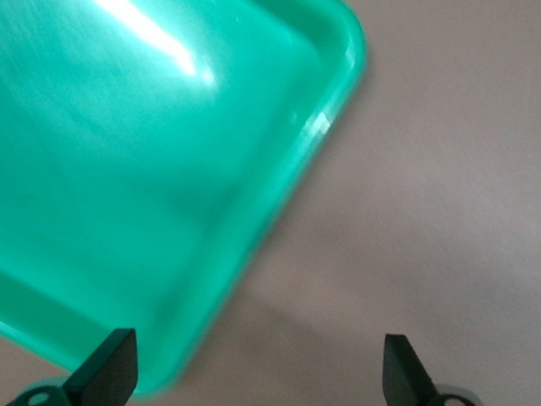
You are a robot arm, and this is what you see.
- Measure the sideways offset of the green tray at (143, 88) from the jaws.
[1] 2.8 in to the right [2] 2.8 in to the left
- [2]
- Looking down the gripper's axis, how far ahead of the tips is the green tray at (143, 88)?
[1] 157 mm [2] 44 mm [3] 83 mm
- [3]
